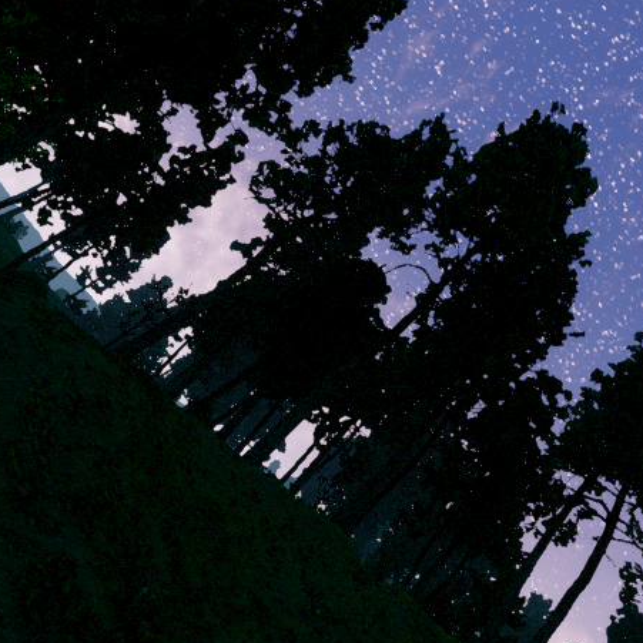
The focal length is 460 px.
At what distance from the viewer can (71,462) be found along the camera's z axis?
555 inches

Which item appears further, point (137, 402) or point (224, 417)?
point (224, 417)

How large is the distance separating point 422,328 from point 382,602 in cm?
2020

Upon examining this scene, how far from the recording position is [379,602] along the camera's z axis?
21.1 metres

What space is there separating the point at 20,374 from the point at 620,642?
9696 cm

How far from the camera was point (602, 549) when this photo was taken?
5502cm

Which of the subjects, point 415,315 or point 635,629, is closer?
point 415,315

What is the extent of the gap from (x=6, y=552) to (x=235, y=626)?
7549 millimetres

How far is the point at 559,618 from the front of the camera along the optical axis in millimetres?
51932

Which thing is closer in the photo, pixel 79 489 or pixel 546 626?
pixel 79 489

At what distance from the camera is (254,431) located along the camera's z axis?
40.0m

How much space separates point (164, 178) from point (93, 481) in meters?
40.4

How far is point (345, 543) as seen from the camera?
24140 mm

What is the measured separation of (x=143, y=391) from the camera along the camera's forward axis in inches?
752

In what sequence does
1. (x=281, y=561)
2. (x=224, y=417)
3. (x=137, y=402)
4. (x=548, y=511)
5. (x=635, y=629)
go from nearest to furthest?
(x=137, y=402) → (x=281, y=561) → (x=548, y=511) → (x=224, y=417) → (x=635, y=629)

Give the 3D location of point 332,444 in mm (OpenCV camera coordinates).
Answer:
(1350, 14020, 52758)

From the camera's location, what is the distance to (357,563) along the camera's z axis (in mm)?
23678

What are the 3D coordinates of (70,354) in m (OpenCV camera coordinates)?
(-9.34, 1.21, 17.07)

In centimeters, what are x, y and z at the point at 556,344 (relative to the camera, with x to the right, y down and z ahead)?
(1546, 148, 2996)

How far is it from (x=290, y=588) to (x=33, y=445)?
11194mm

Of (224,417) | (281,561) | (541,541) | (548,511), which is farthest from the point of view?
(224,417)

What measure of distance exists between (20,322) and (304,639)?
15.1 m

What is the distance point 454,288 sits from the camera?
32733 mm
